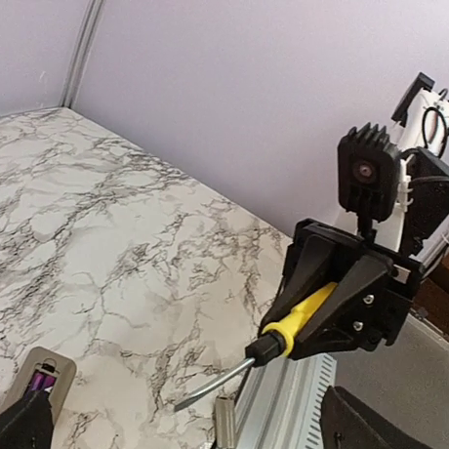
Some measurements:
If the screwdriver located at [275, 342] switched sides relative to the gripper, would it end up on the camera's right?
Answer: no
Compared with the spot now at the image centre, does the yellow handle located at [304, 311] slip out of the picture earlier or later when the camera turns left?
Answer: earlier
